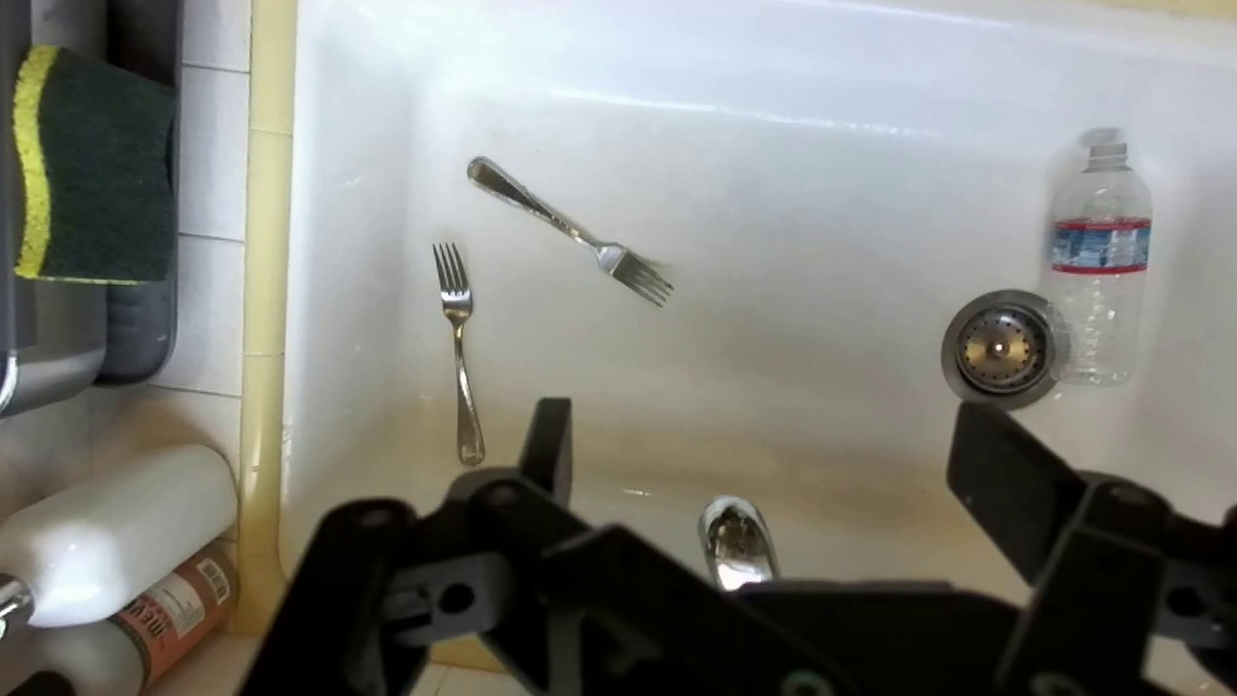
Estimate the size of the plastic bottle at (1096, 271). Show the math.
Real size: about 21.3 cm
Edges: (1086, 382), (1110, 129)
Size in pixels = sqrt((1110 - 1086)^2 + (382 - 129)^2) = 254 px
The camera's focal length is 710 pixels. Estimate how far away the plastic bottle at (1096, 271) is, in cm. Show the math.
Distance = focal length * real size / size in pixels = 710 * 21.3 / 254 = 59.5 cm
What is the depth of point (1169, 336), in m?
0.594
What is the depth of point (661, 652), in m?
0.077
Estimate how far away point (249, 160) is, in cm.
47.0
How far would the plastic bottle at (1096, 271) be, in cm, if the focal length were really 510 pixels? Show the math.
Distance = focal length * real size / size in pixels = 510 * 21.3 / 254 = 42.8 cm
